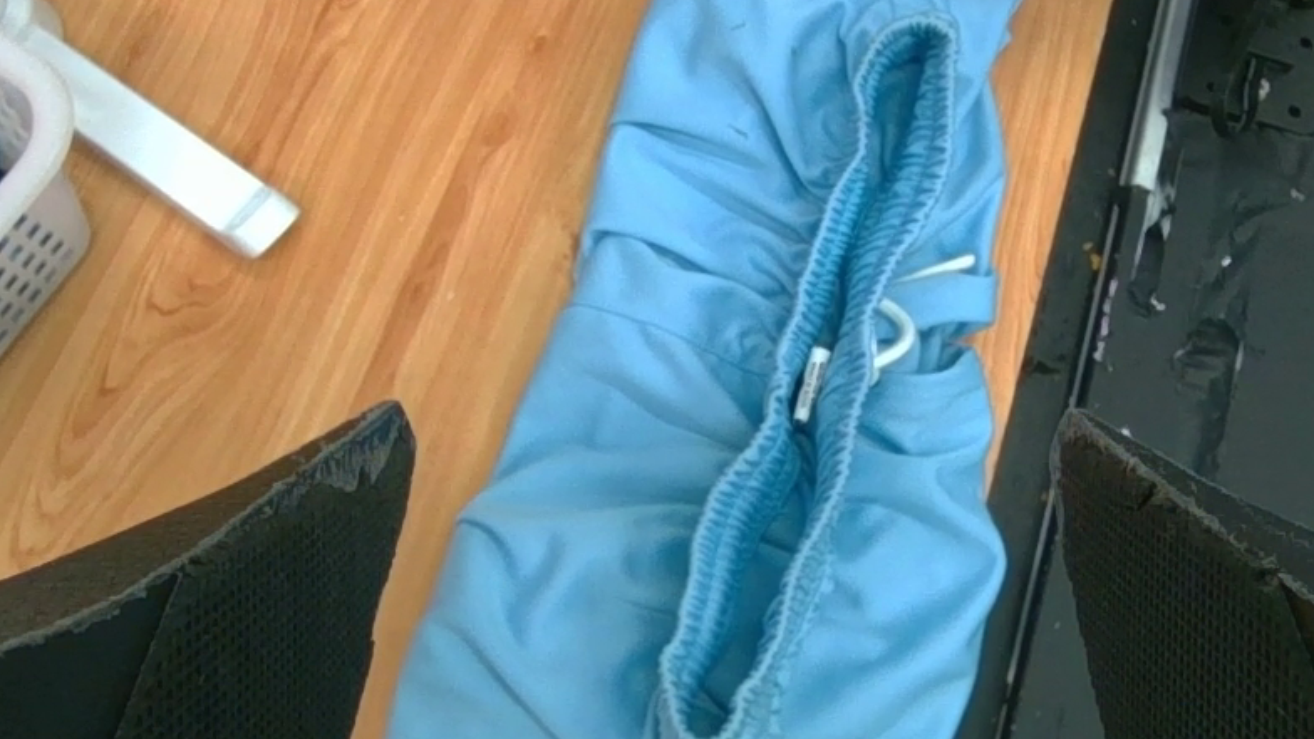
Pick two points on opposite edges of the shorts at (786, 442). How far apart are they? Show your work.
True size: about 19.4 cm
Edge pixels: (544, 353), (992, 519)
Apparent size = sqrt((992 - 544)^2 + (519 - 353)^2) = 478 px
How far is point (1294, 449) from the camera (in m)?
0.471
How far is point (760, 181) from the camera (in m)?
0.477
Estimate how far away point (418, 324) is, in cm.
48.1
